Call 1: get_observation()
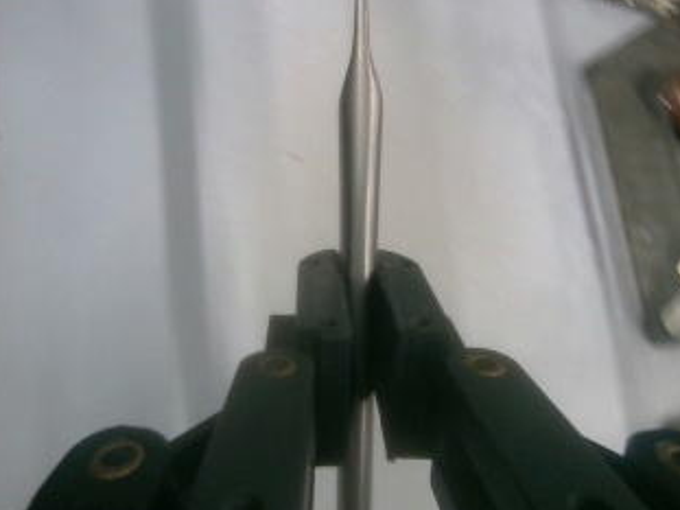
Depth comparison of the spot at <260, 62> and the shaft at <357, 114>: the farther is the spot at <260, 62>.
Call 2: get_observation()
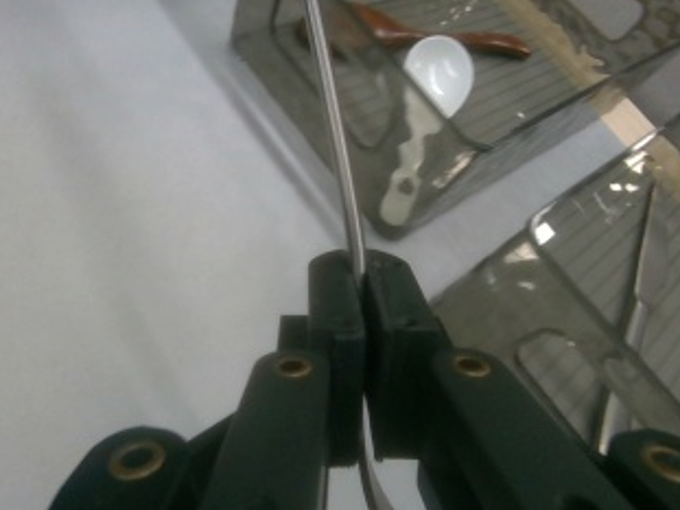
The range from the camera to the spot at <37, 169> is 0.194 m.
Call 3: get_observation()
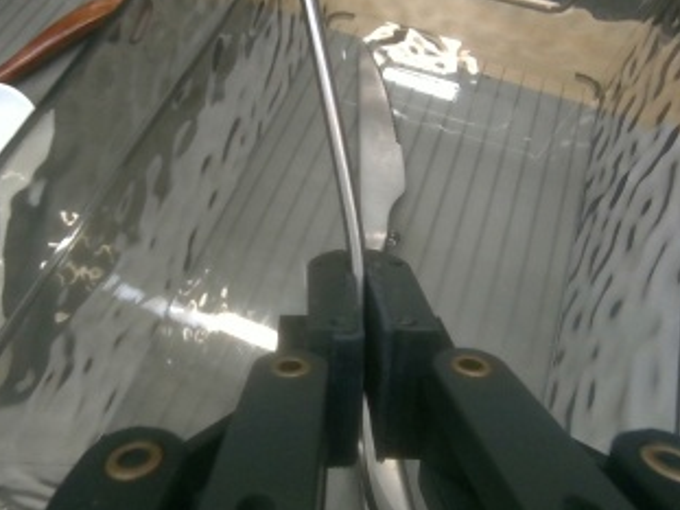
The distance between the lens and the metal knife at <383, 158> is 0.224 m.
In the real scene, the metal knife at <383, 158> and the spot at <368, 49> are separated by 0.071 m, point to point.
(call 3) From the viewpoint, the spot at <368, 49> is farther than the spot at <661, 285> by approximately 0.119 m.
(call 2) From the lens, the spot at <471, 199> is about 0.277 m away.
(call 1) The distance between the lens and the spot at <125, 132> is 0.145 m.
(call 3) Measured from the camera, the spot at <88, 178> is 0.167 m away.
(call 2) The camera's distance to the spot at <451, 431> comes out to 0.064 m.
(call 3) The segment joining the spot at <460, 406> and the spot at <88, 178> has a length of 0.157 m.
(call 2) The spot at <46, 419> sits 0.156 m from the camera.
